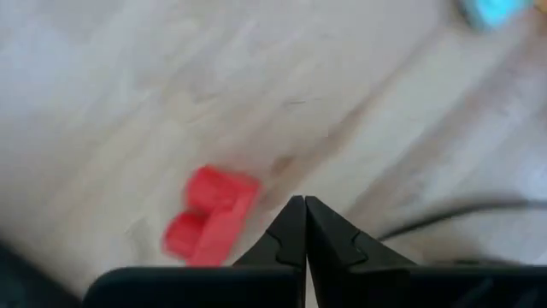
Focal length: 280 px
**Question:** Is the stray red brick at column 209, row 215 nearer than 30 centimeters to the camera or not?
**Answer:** Yes

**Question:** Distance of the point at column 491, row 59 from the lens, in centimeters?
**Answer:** Close to 18.2 centimeters.

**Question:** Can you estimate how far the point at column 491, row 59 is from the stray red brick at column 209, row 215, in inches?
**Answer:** roughly 8.3 inches

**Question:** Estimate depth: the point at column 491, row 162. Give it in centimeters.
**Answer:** It's about 19.6 centimeters away.

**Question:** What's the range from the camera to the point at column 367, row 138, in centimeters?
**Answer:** Estimated at 18.6 centimeters.

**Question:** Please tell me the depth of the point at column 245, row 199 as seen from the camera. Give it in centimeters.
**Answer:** I'd say 16.5 centimeters.

